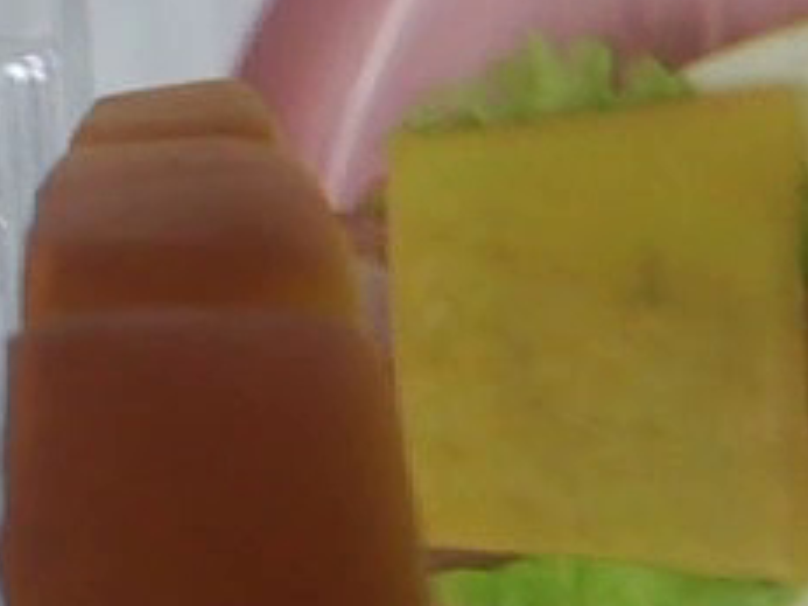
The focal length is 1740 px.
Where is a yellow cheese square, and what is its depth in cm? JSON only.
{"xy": [599, 285], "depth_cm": 31.0}
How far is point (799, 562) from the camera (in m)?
0.287
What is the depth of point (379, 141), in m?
0.388
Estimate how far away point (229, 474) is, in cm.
7.8
